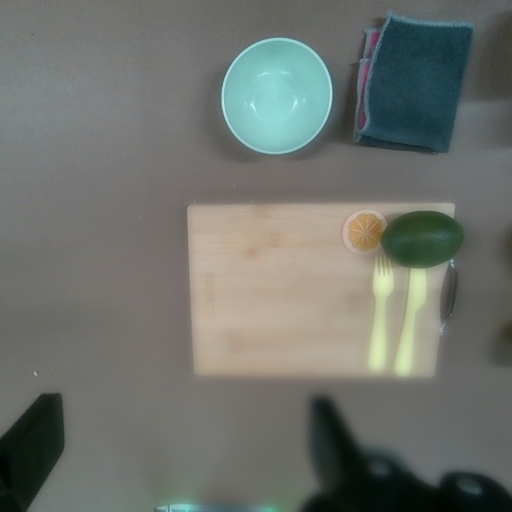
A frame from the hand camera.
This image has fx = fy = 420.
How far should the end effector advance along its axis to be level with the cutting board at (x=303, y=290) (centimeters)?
Approximately 38.3 centimeters
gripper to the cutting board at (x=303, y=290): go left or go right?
Right
